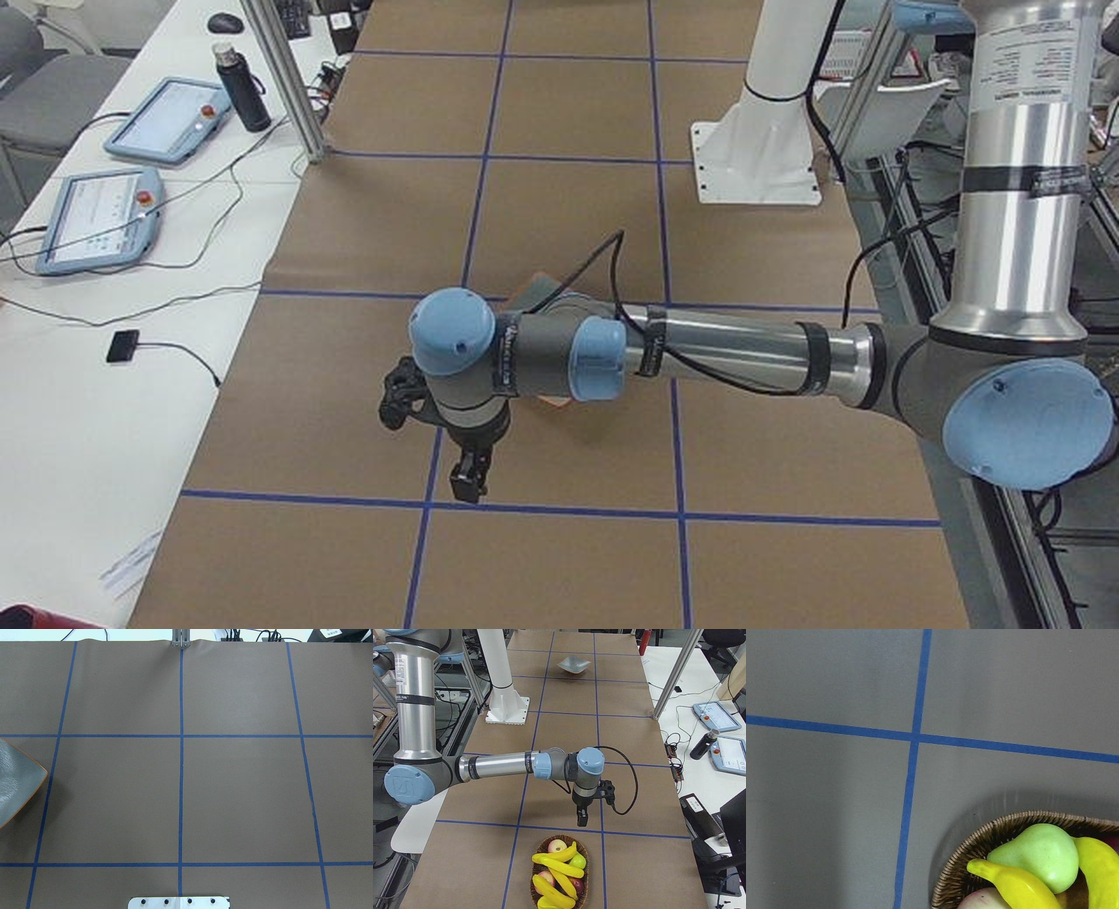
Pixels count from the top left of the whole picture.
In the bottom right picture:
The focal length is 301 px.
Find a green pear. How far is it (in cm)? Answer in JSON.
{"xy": [1038, 850], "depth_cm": 29.6}
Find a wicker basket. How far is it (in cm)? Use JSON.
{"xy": [953, 877], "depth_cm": 33.1}
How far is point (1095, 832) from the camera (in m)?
0.344
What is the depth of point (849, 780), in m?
0.346
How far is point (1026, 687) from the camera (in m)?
0.359
